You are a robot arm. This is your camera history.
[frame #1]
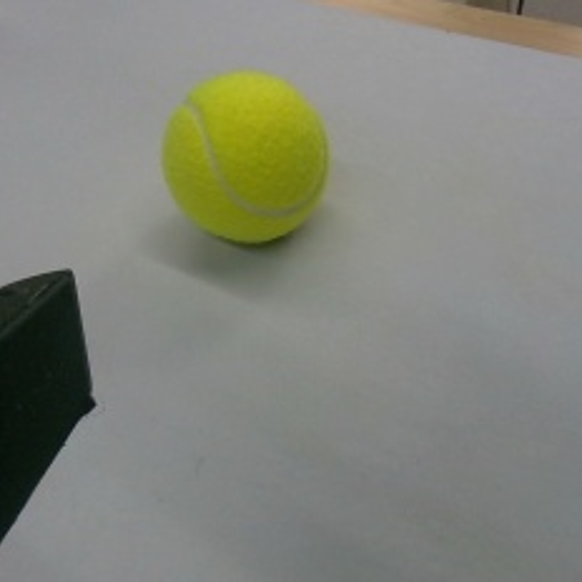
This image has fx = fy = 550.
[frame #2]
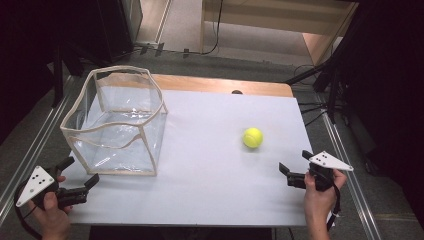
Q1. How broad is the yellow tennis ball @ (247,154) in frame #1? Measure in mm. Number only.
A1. 63

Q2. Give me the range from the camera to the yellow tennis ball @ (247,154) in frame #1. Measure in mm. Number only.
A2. 192

